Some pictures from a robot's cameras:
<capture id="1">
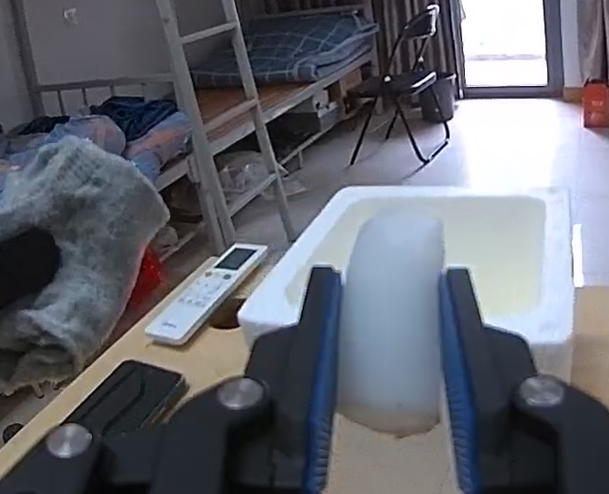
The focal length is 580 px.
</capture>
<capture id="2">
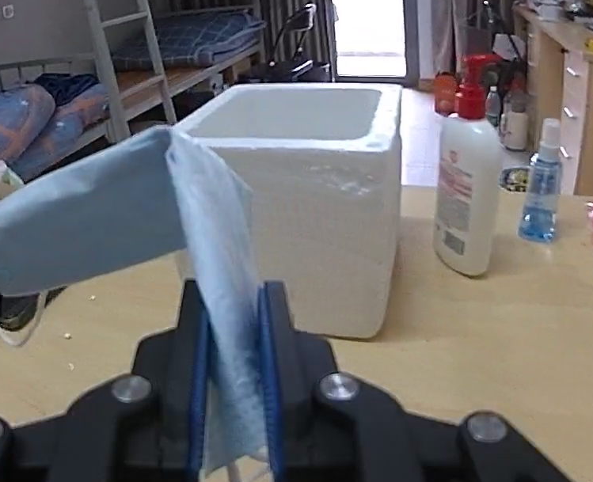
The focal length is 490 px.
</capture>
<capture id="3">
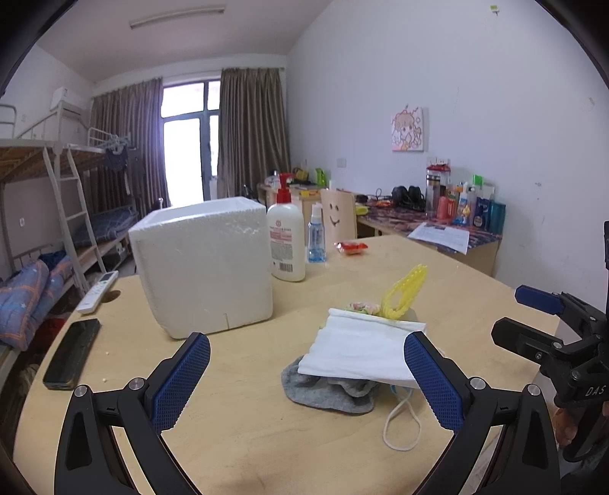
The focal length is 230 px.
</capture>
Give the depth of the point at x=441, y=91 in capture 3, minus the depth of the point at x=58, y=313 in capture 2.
474 mm
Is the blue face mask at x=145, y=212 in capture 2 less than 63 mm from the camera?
no
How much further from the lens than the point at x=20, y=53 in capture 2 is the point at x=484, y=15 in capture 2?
503 mm
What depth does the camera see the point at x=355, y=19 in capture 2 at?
3597 mm
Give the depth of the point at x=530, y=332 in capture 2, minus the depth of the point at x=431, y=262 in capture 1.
247 mm
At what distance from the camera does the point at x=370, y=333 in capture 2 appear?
379 mm
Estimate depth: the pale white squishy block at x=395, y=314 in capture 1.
115 mm
